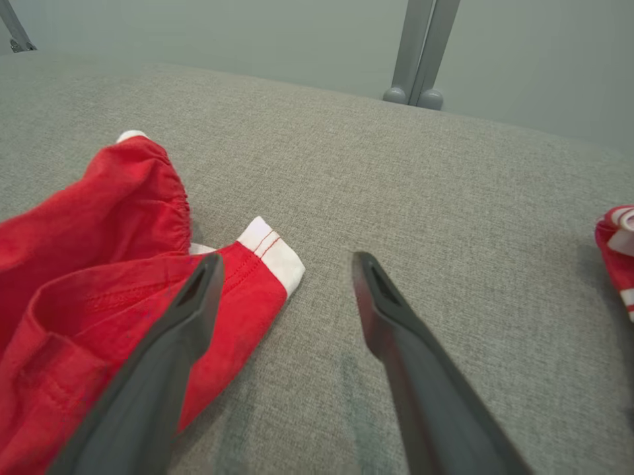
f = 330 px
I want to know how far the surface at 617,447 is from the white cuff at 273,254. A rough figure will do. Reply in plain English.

Going straight from the surface at 617,447 to the white cuff at 273,254 covers 162 millimetres.

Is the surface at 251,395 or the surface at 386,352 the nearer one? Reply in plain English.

Between the surface at 251,395 and the surface at 386,352, the one more in the foreground is the surface at 386,352.

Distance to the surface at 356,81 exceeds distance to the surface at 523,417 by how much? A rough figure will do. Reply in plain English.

Relative to the camera, the surface at 356,81 is deeper than the surface at 523,417 by 417 millimetres.

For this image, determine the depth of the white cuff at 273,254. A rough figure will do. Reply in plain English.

In camera coordinates, the white cuff at 273,254 has a depth of 172 millimetres.

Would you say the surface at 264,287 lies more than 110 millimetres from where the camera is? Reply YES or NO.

YES

